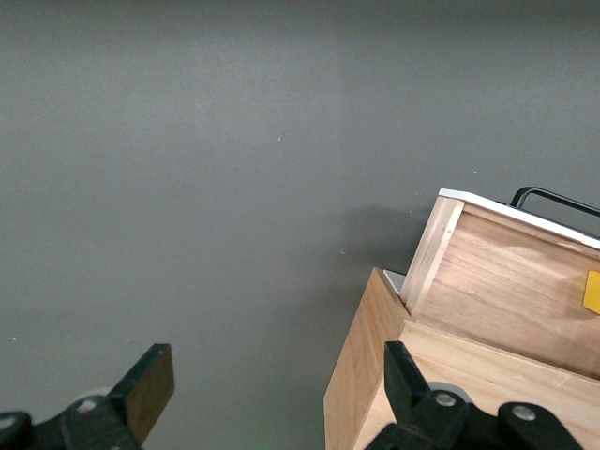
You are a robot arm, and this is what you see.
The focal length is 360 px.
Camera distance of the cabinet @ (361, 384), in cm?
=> 47 cm
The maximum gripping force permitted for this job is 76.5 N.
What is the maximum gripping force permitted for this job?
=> The maximum permitted gripping force is 76.5 N.
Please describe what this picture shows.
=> The picture shows a wooden unit with an open drawer containing a small yellow object, set on a plain grey surface, with two dark gripper fingers at the bottom of the view.
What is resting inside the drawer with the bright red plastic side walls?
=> The drawer walls are light wood.
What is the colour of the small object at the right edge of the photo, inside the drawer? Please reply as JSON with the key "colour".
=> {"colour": "yellow"}
